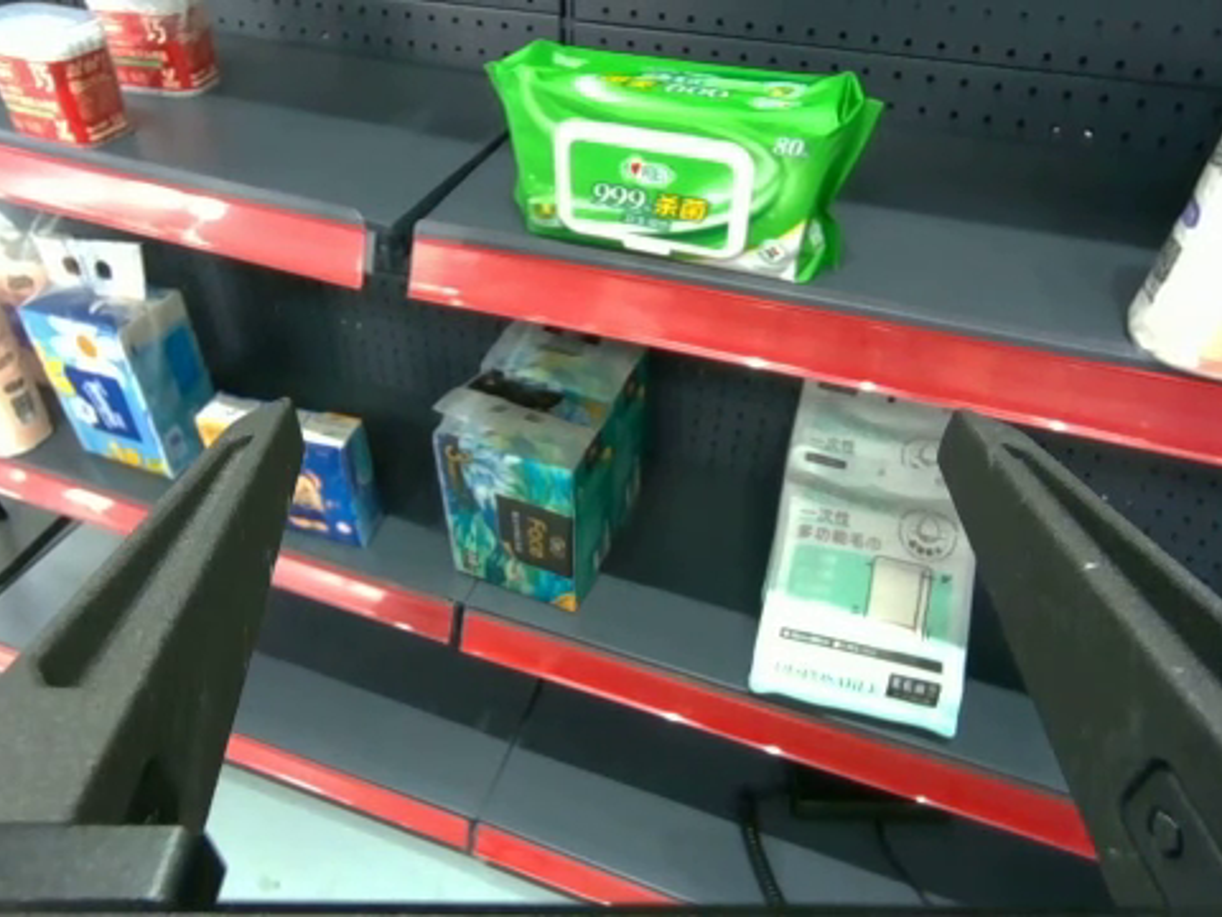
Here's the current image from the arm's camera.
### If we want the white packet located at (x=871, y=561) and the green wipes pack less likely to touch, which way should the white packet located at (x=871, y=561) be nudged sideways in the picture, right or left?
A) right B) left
A)

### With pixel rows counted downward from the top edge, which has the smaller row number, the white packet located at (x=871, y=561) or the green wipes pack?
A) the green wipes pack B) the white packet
A)

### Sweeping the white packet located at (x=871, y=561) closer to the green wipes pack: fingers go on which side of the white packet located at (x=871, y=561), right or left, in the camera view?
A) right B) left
A)

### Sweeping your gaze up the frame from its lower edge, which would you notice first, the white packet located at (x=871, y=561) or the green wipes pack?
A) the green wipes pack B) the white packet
B)

